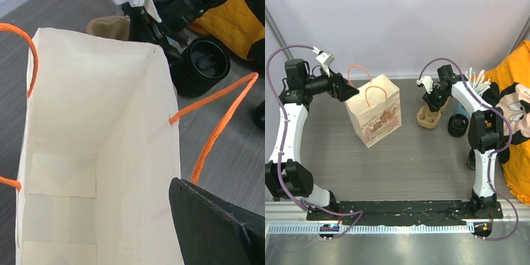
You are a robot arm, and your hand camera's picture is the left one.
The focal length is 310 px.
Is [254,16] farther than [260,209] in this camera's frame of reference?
Yes

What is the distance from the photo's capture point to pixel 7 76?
0.533 meters

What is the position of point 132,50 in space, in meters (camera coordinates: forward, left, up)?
(0.290, 0.001, 0.075)

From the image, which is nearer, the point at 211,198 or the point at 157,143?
the point at 211,198

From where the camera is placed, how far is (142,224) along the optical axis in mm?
298

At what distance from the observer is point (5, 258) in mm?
398

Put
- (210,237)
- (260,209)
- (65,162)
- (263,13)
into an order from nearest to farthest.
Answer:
(210,237), (65,162), (260,209), (263,13)

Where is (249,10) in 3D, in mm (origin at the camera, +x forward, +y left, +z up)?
(677, -234, 247)

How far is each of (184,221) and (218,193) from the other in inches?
18.40

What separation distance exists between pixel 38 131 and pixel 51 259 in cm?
18.2

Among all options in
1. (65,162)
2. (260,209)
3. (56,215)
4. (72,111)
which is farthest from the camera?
(260,209)

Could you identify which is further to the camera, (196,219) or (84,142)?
(84,142)

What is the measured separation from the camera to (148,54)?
297 millimetres

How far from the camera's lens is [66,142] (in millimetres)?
462

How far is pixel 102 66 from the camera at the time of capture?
30.2 centimetres

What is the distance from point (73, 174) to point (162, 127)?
0.257 meters

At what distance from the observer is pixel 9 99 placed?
20.16 inches

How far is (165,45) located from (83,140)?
180 mm

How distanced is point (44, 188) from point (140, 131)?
225mm

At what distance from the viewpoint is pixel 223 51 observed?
2.036ft

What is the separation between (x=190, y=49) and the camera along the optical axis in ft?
1.951

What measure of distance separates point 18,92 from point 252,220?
499 mm

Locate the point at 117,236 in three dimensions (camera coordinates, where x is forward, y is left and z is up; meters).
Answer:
(0.364, 0.018, -0.123)
